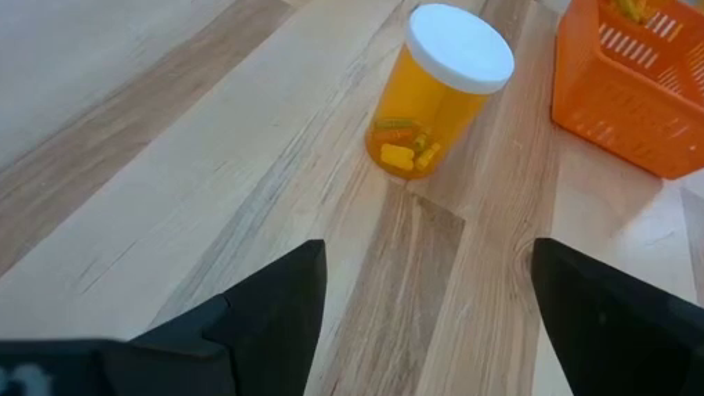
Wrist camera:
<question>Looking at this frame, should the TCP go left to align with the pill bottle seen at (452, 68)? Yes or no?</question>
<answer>no</answer>
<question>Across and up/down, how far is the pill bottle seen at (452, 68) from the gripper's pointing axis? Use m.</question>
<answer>The gripper should go 0.011 metres to the right and 0.039 metres up.</answer>
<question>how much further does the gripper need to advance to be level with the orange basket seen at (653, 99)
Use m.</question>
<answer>About 0.141 metres.</answer>
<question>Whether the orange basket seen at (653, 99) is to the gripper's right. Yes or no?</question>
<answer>yes</answer>
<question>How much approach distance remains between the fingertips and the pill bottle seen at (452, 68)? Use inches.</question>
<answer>Roughly 2.7 inches ahead of the tips.</answer>
